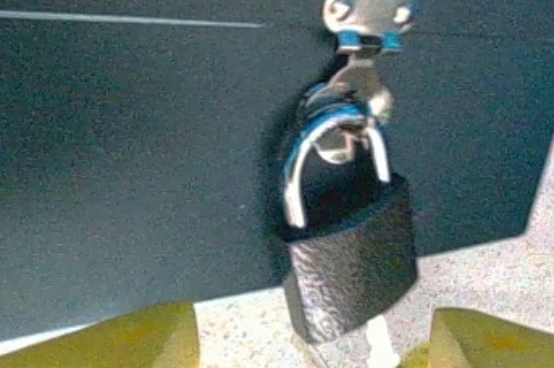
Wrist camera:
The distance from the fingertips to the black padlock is 2 in.
